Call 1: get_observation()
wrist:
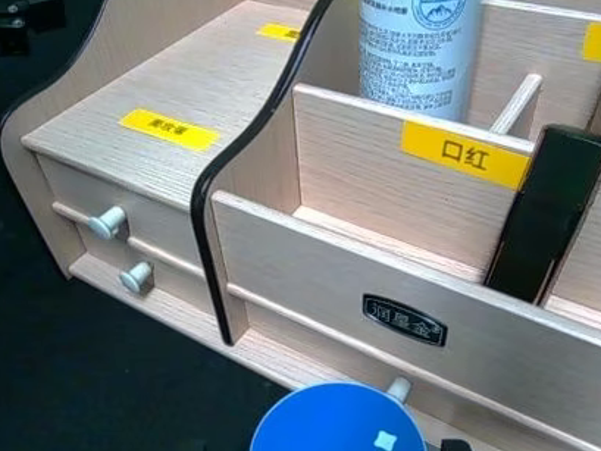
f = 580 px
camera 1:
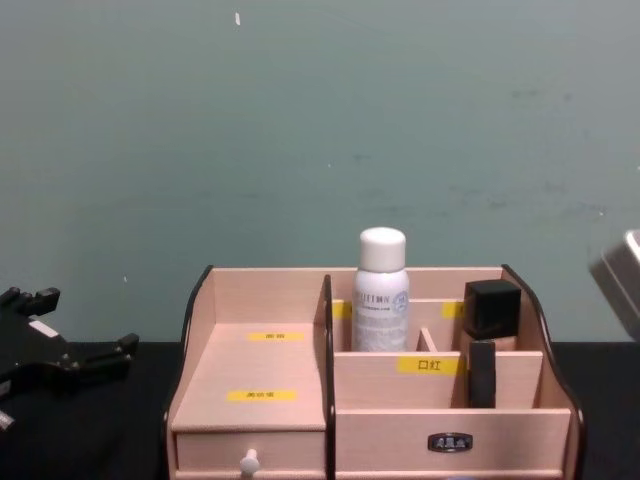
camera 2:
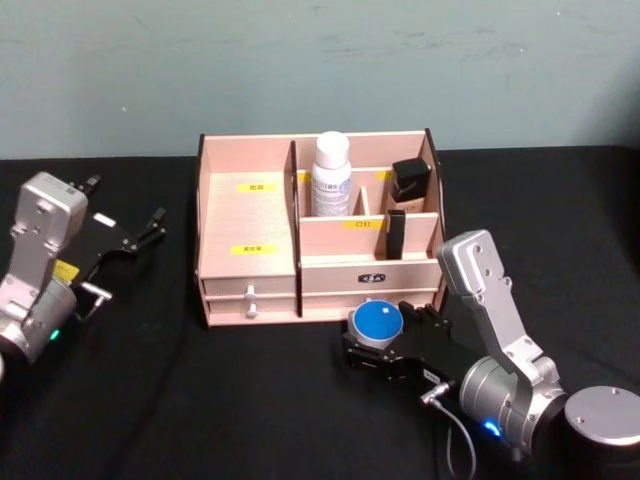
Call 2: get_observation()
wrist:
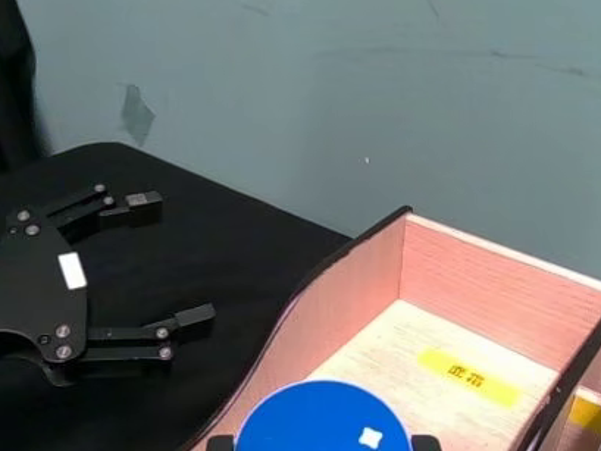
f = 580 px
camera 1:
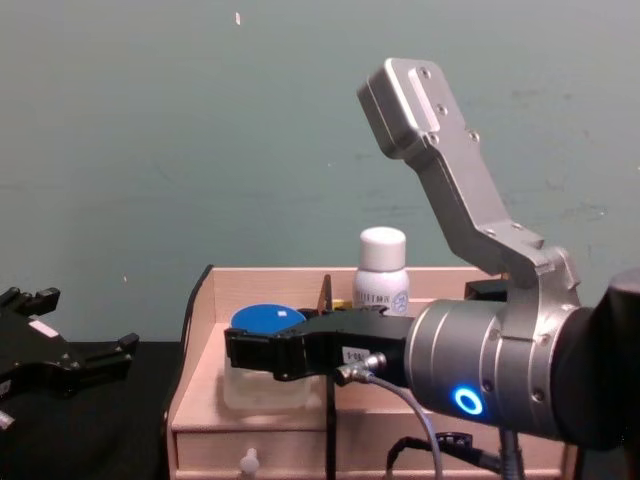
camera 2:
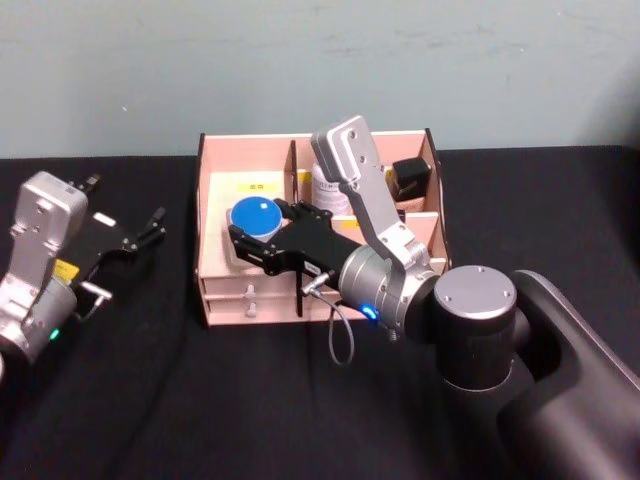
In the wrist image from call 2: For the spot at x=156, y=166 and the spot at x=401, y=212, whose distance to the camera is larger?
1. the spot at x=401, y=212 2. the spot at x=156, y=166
2
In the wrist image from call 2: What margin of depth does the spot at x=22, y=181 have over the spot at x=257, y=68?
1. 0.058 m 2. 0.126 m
2
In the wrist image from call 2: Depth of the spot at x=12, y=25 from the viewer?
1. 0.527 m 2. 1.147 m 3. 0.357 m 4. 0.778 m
4
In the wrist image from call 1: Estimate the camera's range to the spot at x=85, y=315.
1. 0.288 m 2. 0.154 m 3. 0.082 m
1
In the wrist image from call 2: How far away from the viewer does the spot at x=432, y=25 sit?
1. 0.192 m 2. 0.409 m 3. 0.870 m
2
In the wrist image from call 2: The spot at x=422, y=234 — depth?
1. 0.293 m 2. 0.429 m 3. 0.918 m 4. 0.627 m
1
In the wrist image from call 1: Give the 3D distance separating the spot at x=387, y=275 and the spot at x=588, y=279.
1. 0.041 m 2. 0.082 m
2
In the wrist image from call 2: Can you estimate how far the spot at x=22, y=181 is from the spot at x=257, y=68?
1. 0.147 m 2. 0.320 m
2
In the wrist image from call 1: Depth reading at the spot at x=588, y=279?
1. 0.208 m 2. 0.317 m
1
